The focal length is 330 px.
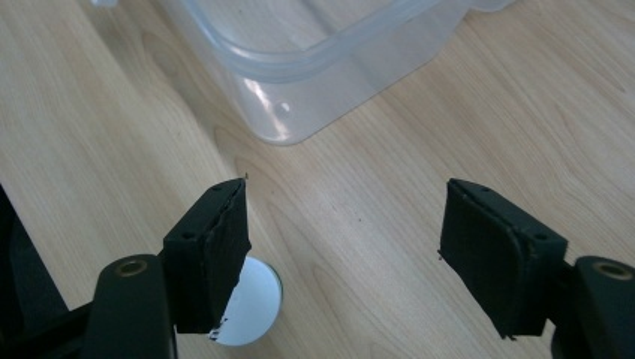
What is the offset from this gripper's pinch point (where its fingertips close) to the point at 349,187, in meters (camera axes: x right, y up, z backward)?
(0.014, 0.001, -0.112)

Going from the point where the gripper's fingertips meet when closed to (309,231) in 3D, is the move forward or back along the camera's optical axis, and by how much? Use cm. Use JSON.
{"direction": "forward", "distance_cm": 10.2}

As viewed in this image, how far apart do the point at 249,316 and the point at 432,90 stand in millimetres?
204

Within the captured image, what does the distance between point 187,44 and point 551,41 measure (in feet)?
0.97

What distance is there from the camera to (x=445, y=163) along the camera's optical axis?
0.23 meters

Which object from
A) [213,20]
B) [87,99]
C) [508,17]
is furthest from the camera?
[508,17]

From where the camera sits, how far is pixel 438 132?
0.24 meters

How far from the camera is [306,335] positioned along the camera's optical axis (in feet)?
0.65

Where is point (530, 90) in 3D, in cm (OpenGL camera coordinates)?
(17.0, 7.0, -25.6)

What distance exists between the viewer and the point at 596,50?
272 millimetres

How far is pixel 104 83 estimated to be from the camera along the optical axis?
23.3 cm

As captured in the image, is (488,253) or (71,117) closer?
(488,253)

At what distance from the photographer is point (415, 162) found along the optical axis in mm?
232

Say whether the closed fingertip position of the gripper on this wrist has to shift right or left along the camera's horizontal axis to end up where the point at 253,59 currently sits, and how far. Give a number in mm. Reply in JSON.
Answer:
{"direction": "left", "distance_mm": 34}

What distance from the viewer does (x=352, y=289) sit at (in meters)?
0.21

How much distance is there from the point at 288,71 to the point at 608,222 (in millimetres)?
252

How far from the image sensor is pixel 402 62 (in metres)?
0.24

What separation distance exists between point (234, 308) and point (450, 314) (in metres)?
0.14

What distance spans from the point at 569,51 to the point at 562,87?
0.04 m

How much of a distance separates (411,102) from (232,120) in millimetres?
133

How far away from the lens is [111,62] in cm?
23.8

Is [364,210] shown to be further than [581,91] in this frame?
No

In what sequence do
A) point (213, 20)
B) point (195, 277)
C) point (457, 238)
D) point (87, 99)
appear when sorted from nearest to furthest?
point (195, 277) < point (457, 238) < point (87, 99) < point (213, 20)

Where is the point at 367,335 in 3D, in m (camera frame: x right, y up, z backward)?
(0.031, -0.097, -0.199)

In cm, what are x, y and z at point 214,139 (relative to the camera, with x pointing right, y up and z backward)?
(-7.1, 2.7, -22.7)

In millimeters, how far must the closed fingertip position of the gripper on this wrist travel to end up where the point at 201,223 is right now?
52

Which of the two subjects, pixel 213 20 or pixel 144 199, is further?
pixel 213 20
